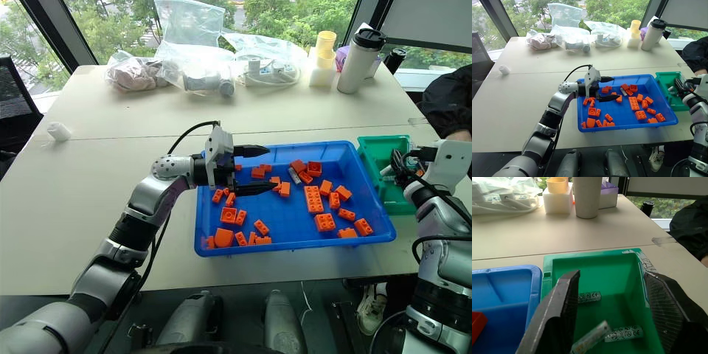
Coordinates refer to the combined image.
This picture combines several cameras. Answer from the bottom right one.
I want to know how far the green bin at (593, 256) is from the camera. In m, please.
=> About 0.179 meters.
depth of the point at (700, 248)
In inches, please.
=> About 17.8 inches.
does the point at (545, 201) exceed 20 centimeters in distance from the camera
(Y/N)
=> Y.
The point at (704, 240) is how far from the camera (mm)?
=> About 465 millimeters.
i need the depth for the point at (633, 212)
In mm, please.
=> About 492 millimeters.
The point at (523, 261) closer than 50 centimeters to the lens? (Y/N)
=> Y.
